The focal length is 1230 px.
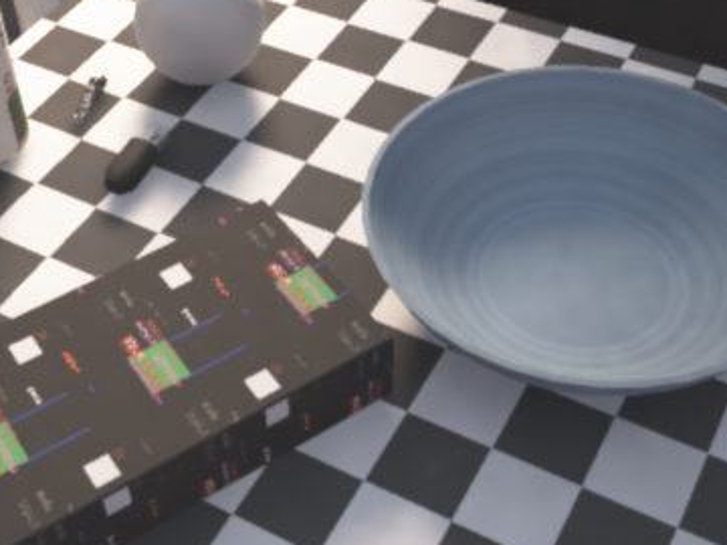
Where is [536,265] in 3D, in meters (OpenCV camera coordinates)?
(0.074, -0.003, 0.539)

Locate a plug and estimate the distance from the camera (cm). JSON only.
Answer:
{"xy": [136, 158], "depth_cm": 57.4}

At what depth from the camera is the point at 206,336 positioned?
473 mm

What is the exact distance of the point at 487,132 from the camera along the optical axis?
1.850 ft

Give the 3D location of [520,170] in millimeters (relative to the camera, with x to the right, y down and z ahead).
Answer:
(71, -47, 567)

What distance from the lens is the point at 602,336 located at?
51.2 cm

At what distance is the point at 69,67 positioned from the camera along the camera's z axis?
644 millimetres

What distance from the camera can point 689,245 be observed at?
0.542 m

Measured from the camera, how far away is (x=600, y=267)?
53.8cm

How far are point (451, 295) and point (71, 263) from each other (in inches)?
6.70

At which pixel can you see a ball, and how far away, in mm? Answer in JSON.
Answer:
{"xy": [198, 19], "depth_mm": 583}

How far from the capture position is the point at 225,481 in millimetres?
465

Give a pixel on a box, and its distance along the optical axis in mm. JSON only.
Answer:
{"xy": [142, 394], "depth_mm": 454}

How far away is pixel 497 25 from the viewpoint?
0.664 m
